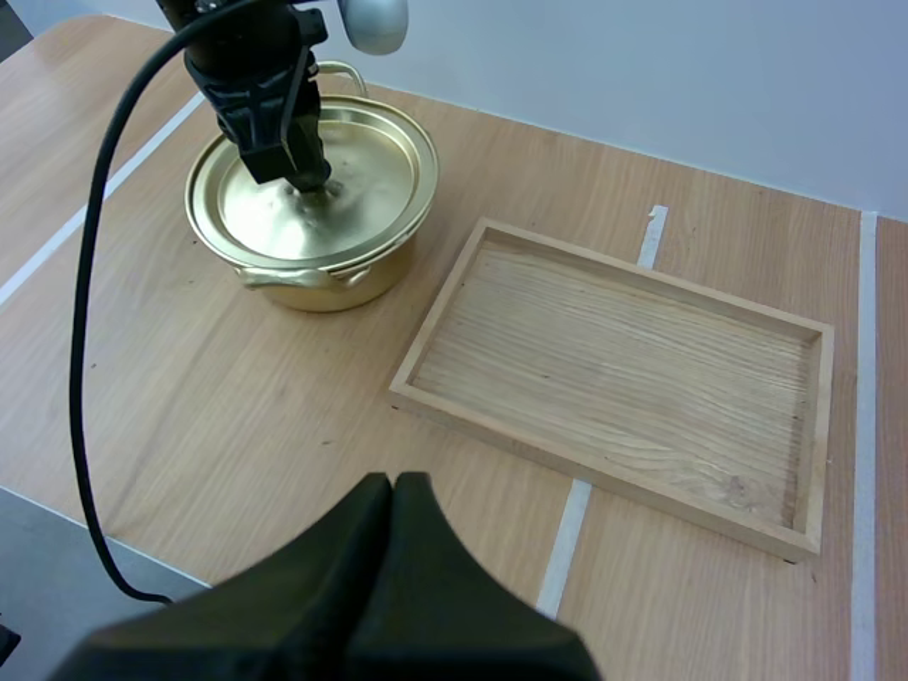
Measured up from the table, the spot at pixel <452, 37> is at 0.064 metres.
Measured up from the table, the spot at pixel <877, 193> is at 0.019 metres.
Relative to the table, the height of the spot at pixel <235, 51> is 0.182 metres.
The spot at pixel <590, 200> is 0.000 metres above the table.
